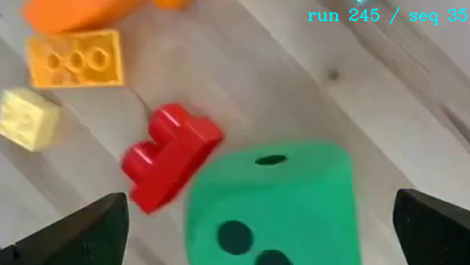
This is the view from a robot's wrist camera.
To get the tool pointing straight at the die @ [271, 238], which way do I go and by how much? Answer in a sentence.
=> Jog 6 millimetres right and 43 millimetres down.
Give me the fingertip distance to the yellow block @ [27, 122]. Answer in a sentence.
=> The yellow block @ [27, 122] is 216 millimetres away.
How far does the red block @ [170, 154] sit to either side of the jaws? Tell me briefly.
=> Close to 47 millimetres left.
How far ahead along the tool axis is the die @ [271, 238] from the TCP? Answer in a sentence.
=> That'd be 53 millimetres.
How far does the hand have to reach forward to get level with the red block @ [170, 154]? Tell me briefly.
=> Approx. 117 millimetres.
